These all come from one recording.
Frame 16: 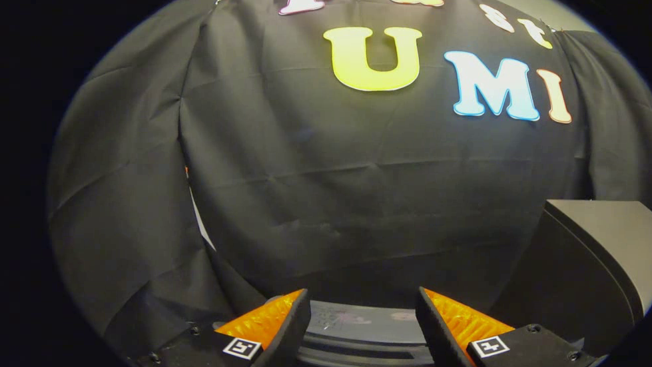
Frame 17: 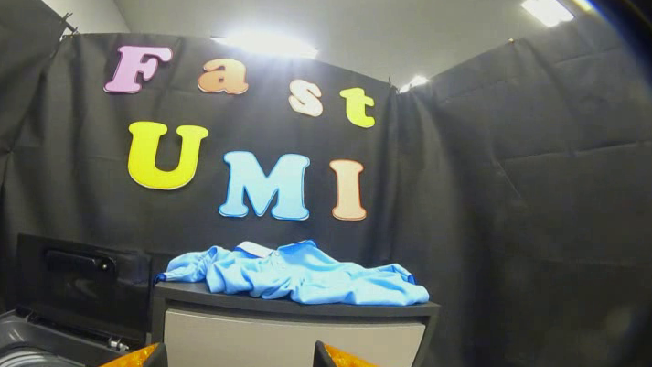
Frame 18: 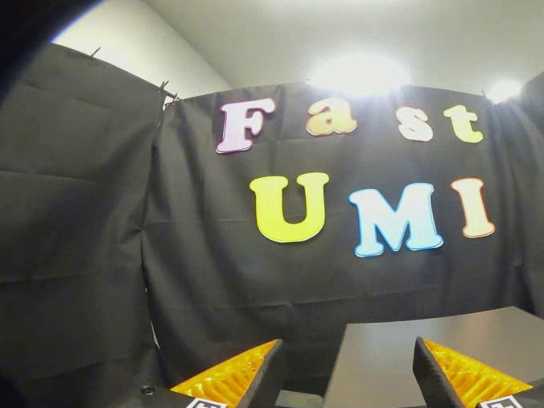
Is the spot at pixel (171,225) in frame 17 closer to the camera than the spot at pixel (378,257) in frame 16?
No
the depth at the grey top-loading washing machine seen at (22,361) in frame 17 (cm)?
Around 29 cm
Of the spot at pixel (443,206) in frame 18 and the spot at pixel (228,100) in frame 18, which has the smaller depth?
The spot at pixel (443,206) in frame 18
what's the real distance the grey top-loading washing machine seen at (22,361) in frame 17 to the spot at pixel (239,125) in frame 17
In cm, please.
Around 122 cm
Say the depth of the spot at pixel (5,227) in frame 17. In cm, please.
Around 56 cm
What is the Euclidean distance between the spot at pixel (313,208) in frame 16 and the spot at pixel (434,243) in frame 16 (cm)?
Around 46 cm
